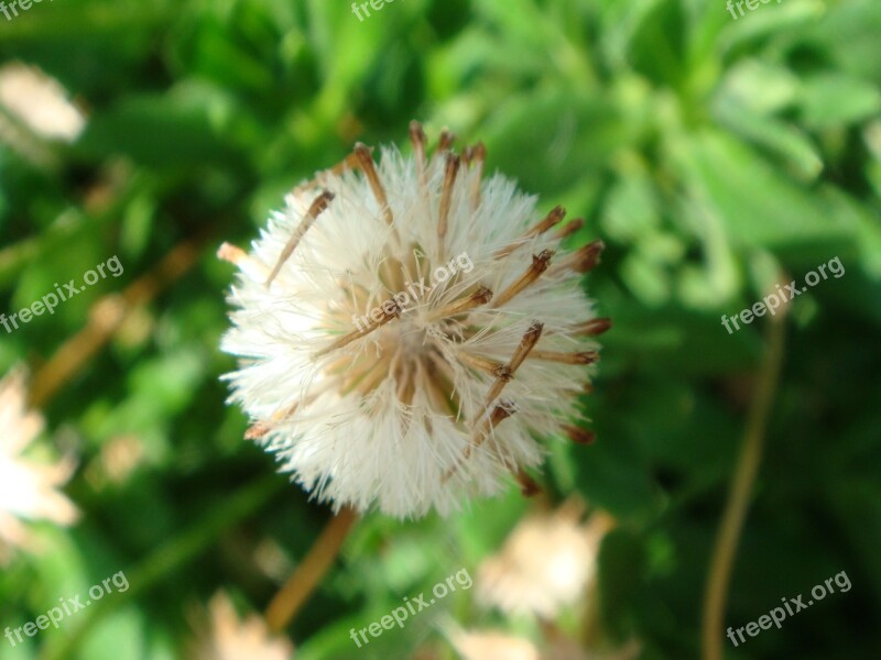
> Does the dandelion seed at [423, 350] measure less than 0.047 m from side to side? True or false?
true
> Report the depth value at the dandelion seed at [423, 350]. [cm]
The camera is 8.9 cm from the dandelion seed at [423, 350].
